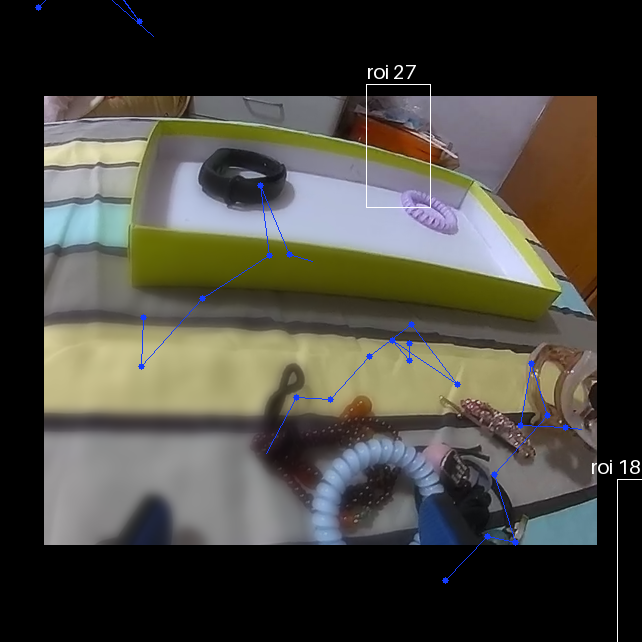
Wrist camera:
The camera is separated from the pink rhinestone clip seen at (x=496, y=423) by 18.2 centimeters.
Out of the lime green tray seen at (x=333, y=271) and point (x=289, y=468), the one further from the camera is the lime green tray seen at (x=333, y=271).
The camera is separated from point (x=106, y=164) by 25.3 centimeters.
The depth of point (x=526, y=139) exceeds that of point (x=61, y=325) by 110.3 centimeters.
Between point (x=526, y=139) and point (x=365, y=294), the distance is 143.3 centimeters.
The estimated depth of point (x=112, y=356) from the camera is 15.2 centimeters.
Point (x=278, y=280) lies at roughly 19.9 centimeters from the camera.
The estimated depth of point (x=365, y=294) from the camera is 22.2 centimeters.
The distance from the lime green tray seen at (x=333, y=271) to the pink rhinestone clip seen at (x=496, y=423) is 11.0 centimeters.
